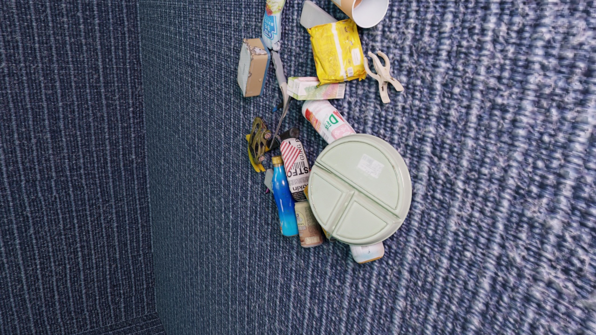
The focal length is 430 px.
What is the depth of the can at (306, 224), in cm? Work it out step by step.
Opposite edges: (304, 201), (312, 247)
Physical span ≈ 11.9 cm
Apparent span = √((312 − 304)² + (247 − 201)²) = 47 px
Depth = focal length × physical span / apparent span = 430 × 11.9 / 47 = 108.9 cm
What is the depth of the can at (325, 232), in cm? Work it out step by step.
Opposite edges: (305, 187), (332, 242)
Physical span ≈ 14.6 cm
Apparent span = √((332 − 305)² + (242 − 187)²) = 61 px
Depth = focal length × physical span / apparent span = 430 × 14.6 / 61 = 102.9 cm
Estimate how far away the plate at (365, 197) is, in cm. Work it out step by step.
Opposite edges: (359, 134), (359, 245)
Physical span ≈ 22.6 cm
Apparent span = 245 − 134 = 111 px
Depth = focal length × physical span / apparent span = 430 × 22.6 / 111 = 87.5 cm
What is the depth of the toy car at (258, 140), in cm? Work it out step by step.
Opposite edges: (264, 121), (254, 161)
Physical span ≈ 11.9 cm
Apparent span = √((264 − 254)² + (161 − 121)²) = 41 px
Depth = focal length × physical span / apparent span = 430 × 11.9 / 41 = 124.8 cm
